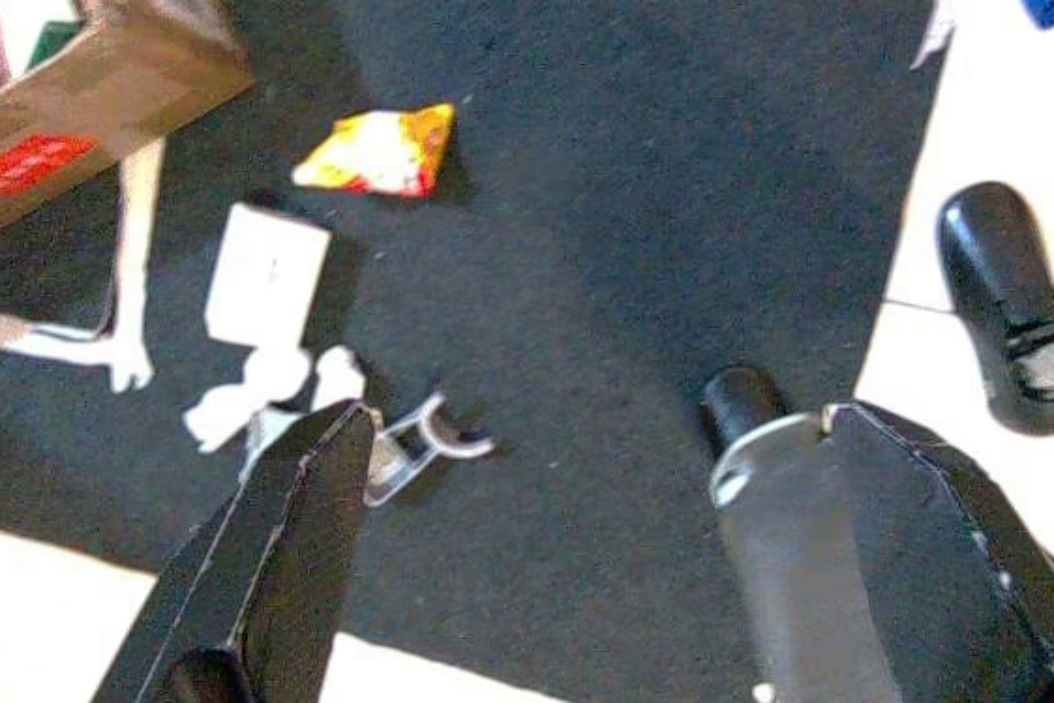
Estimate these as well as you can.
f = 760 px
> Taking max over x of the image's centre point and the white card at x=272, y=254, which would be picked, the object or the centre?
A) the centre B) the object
A
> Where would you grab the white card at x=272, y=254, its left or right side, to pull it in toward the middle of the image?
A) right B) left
A
